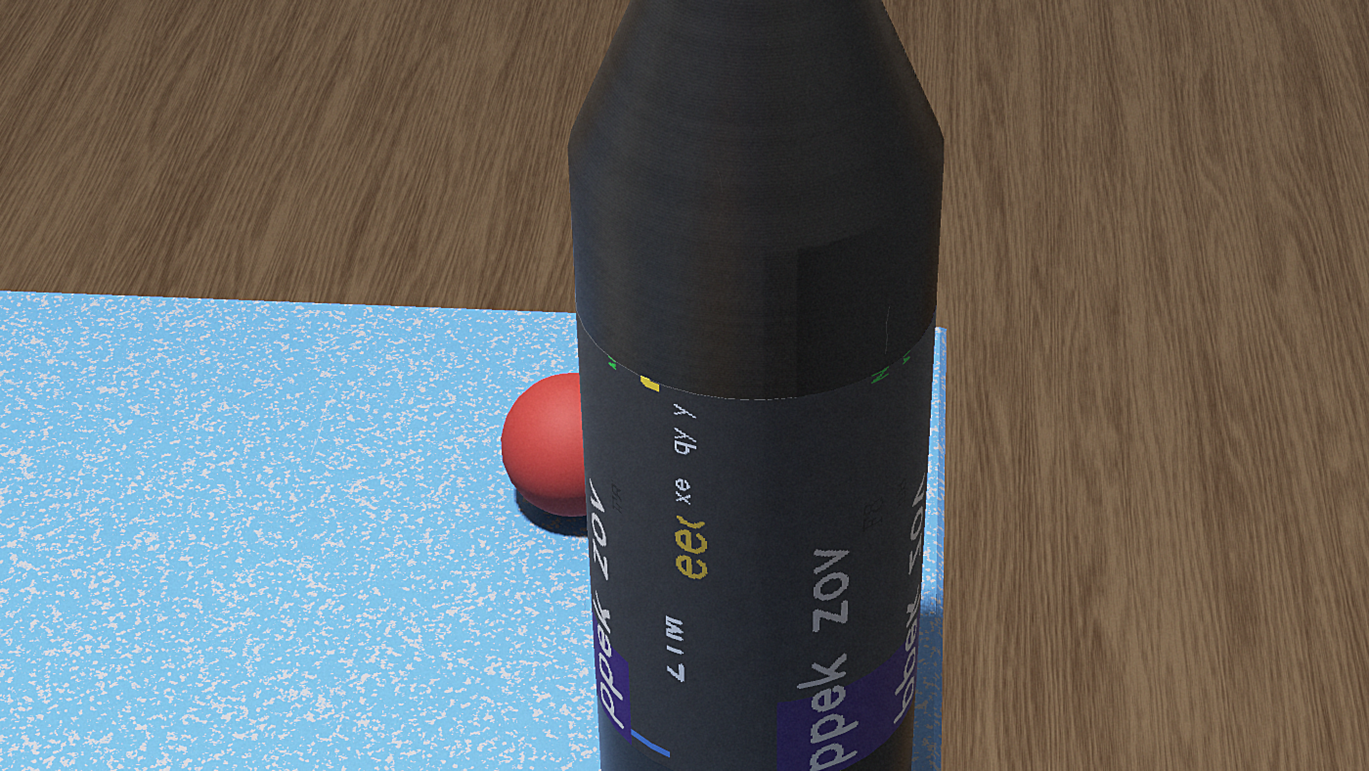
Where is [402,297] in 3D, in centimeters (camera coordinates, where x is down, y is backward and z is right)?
(-7.2, -206.2, -23.2)

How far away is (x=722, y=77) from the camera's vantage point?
469 mm

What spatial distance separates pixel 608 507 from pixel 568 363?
0.736 ft

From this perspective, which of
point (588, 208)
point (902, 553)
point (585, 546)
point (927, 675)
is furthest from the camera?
point (585, 546)

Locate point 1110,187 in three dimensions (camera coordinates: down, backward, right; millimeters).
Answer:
(-172, -2176, 369)

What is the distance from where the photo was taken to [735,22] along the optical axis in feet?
1.530

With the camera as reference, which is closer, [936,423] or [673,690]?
[673,690]

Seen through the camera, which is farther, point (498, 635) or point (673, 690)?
point (498, 635)

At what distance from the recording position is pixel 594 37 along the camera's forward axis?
7.869 feet

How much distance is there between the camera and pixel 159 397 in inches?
29.48

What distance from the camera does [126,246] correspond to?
2130 mm

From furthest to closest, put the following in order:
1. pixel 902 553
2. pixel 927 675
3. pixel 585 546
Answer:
pixel 585 546 > pixel 927 675 > pixel 902 553

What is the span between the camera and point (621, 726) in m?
0.577

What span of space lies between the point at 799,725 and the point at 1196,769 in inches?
44.44

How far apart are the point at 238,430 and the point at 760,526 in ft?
0.862

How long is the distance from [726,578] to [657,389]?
48 millimetres

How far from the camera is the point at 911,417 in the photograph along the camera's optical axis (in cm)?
52.3

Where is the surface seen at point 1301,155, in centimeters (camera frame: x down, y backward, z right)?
(-20.3, -221.2, 54.3)

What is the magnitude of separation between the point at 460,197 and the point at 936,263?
1.692m

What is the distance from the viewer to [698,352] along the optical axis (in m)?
0.493

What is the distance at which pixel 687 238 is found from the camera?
478mm

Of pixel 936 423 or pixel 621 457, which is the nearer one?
pixel 621 457

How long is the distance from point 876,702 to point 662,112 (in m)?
0.159
